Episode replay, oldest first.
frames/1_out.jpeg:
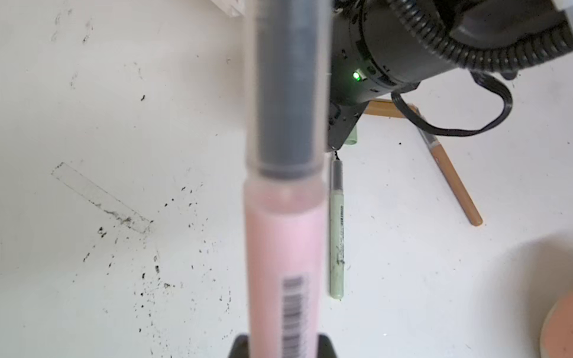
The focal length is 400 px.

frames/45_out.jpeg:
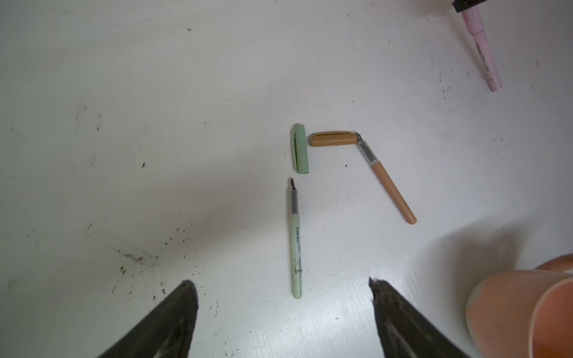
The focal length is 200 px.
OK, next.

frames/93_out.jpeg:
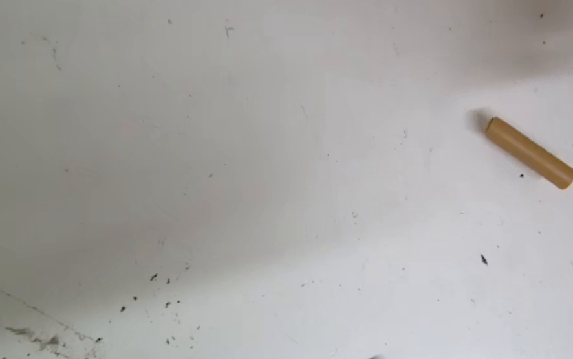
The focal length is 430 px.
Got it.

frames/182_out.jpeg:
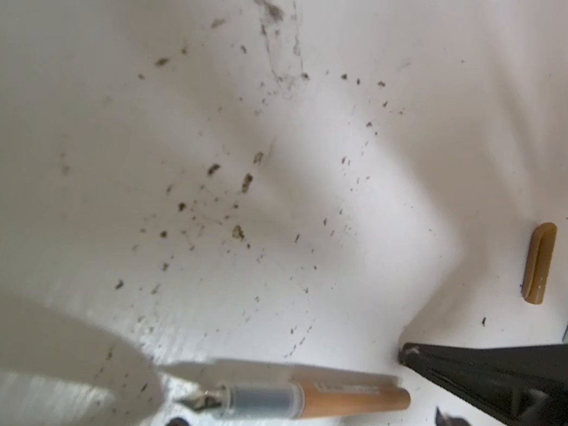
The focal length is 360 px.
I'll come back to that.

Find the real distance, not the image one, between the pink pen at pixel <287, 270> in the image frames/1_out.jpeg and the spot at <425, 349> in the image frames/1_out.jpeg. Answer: 332 mm
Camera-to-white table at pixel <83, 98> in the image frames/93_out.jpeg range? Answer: 233 mm
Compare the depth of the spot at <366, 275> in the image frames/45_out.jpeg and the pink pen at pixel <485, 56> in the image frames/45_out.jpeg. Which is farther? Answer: the pink pen at pixel <485, 56> in the image frames/45_out.jpeg
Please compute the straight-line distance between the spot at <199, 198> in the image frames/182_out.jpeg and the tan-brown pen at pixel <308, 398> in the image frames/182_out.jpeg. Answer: 78 mm
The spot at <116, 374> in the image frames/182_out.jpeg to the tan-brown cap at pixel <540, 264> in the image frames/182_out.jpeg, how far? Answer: 275 mm
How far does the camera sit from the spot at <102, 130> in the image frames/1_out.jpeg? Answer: 327 mm
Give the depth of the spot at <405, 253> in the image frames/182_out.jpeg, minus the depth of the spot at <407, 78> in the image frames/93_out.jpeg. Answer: -95 mm
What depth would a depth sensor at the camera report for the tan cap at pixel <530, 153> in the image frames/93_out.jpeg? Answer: 237 mm
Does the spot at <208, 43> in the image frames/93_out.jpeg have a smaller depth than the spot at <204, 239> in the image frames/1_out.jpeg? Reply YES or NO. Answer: YES
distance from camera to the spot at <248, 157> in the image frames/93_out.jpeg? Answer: 234 mm
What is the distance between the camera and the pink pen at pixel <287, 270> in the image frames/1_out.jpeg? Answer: 59 mm
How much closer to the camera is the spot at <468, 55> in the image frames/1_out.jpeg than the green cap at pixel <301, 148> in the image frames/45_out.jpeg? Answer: 85 mm
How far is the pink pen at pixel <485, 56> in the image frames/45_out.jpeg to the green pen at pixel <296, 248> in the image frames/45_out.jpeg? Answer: 365 mm
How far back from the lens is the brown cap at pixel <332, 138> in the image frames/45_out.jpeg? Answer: 250 mm
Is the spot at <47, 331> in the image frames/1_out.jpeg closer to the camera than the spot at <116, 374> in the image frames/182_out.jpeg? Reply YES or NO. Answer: NO
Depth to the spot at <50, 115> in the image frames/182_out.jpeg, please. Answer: 76 mm
